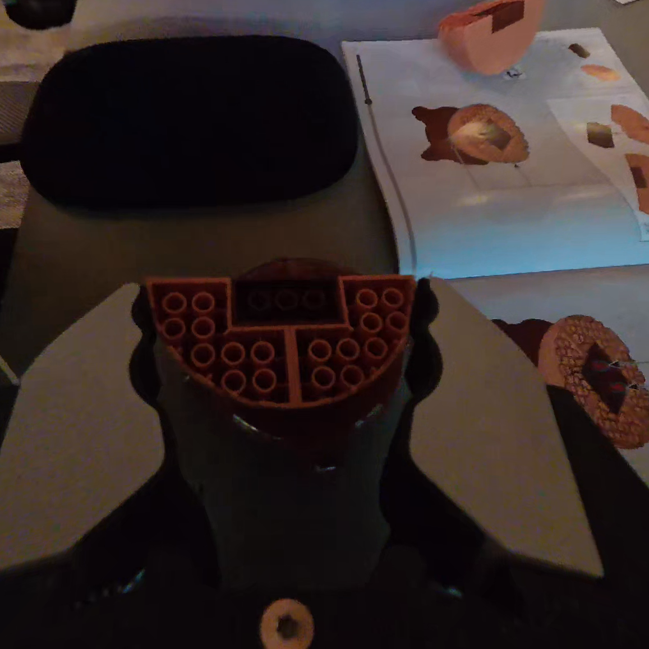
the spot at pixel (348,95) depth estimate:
0.26 m.
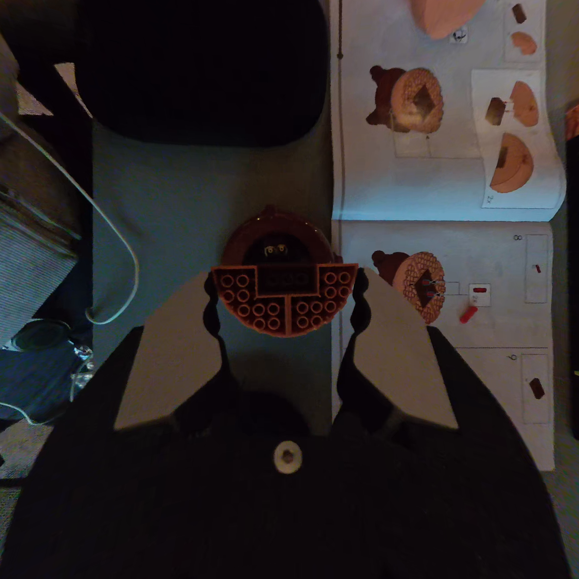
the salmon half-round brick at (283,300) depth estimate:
0.14 m.
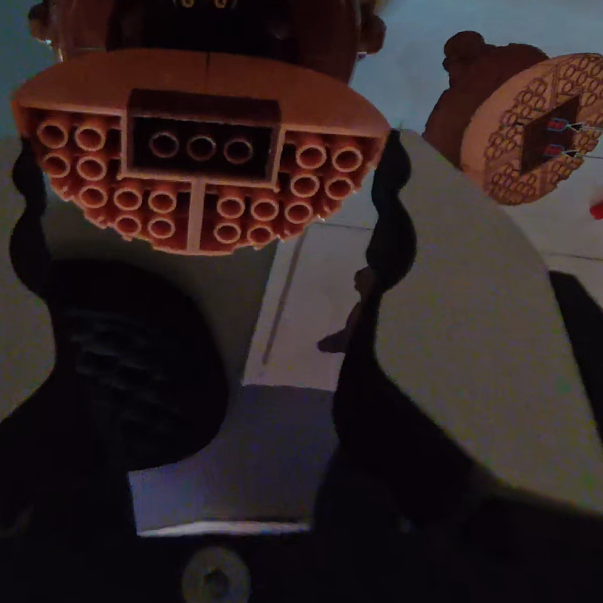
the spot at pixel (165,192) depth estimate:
0.12 m.
